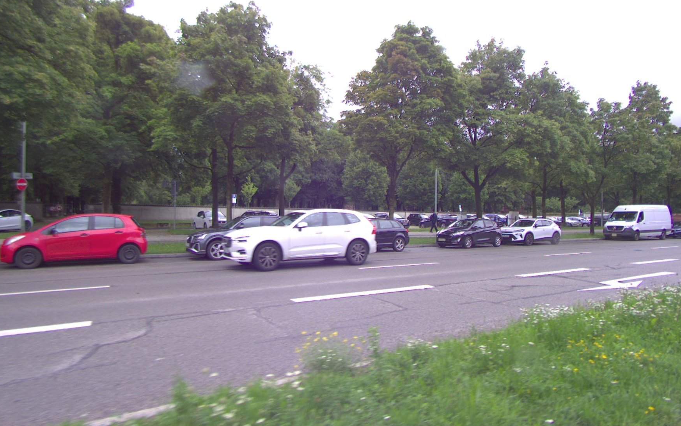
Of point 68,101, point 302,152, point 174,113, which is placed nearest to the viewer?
point 68,101

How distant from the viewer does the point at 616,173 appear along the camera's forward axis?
3702 cm

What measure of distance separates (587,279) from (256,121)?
35.3 ft

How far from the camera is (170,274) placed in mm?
8876

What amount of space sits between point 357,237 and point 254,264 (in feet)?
10.2

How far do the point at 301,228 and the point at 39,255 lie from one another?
748 centimetres

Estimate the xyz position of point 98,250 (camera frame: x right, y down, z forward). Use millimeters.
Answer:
(-7177, 1078, 11216)

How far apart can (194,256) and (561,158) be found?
24.6m

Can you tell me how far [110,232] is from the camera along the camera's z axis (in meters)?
11.4

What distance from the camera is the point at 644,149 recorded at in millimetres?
35282

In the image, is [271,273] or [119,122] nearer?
[271,273]

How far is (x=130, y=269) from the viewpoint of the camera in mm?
9534

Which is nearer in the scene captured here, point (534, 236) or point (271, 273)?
point (271, 273)

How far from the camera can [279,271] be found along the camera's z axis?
972cm

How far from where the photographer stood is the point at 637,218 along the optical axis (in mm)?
28983

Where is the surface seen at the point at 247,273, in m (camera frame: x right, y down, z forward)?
(-2.20, 1.36, 9.06)

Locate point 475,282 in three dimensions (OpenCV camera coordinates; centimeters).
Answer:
(281, 139, 813)

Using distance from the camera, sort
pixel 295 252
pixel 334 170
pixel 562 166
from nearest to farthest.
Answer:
pixel 295 252
pixel 562 166
pixel 334 170

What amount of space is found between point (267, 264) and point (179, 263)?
8.38 feet

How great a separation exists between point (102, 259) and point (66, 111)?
244 inches

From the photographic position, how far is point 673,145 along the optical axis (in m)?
33.9

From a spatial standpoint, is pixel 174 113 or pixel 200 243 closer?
pixel 200 243

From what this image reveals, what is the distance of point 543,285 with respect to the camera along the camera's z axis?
7832 millimetres
